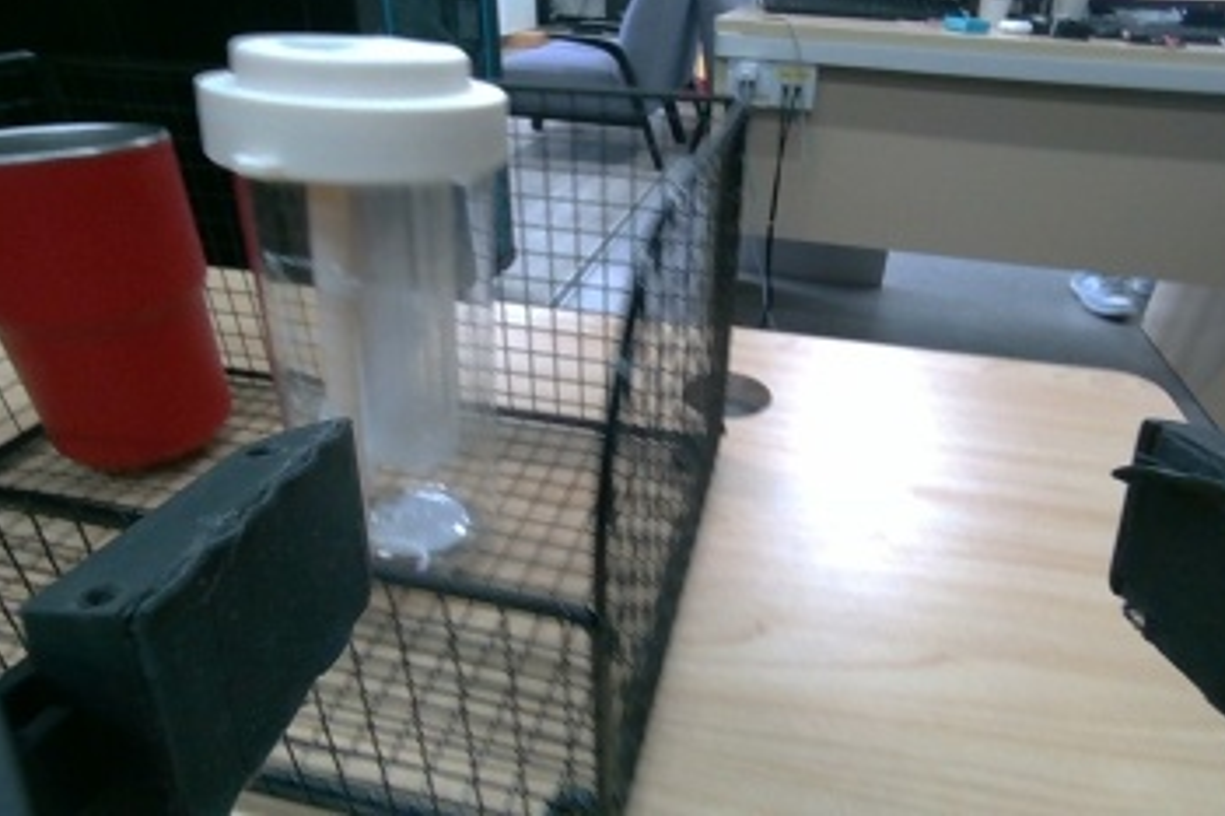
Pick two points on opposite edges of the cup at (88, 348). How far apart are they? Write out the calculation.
Actual size ≈ 14.9 cm
Edges: (47, 128), (112, 472)
Size in the image = √((112 − 47)² + (472 − 128)²) = 350 px
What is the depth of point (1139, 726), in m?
0.249
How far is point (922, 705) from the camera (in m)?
0.253
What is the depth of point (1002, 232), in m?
1.512
